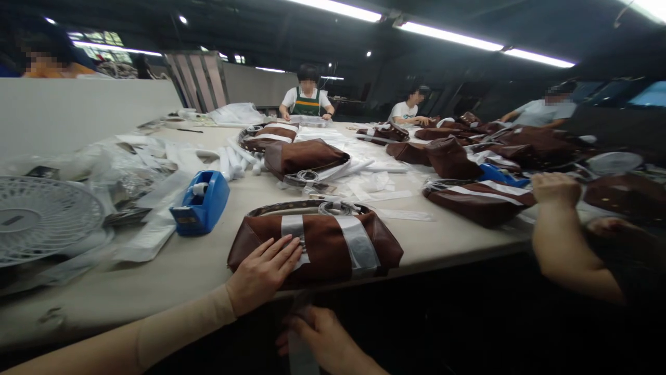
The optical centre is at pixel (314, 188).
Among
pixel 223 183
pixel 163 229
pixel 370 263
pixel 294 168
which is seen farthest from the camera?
pixel 294 168

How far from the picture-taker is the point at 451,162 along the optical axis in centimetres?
75.8

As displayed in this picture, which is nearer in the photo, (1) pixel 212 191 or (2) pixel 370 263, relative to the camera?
(2) pixel 370 263

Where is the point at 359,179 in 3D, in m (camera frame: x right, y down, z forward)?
(0.186, -0.049, 0.698)

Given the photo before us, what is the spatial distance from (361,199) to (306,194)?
0.202 meters

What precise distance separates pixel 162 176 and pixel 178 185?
5.5 cm

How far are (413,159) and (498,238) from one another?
1.907 feet

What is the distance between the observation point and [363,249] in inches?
12.38

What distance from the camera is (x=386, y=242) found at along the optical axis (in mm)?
333

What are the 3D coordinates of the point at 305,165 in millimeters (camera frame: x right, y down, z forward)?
(-34, -105, 599)

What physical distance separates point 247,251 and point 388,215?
40.9 cm

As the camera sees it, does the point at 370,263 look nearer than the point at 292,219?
Yes

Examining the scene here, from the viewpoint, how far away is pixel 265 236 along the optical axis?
0.335 m

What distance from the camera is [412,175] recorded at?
793 millimetres

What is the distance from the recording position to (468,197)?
52.4 cm

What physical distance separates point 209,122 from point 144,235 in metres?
1.254

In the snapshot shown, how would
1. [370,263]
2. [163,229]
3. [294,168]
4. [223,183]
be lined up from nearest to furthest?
[370,263]
[163,229]
[223,183]
[294,168]

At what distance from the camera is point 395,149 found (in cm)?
95.4

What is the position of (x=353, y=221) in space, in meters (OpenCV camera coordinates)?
(0.085, 0.098, 0.370)

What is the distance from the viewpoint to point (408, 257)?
0.387 meters

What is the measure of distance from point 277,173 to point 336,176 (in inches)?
8.66

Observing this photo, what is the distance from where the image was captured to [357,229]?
350 mm
